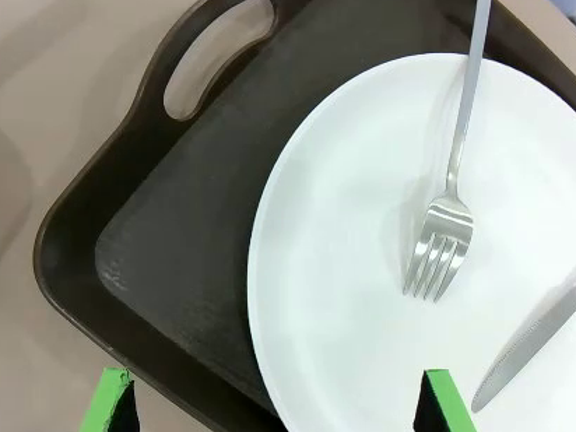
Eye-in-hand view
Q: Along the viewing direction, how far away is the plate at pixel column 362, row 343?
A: 23.8 cm
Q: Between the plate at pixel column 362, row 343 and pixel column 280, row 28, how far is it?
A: 17.6 cm
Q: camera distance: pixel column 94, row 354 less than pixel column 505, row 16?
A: yes
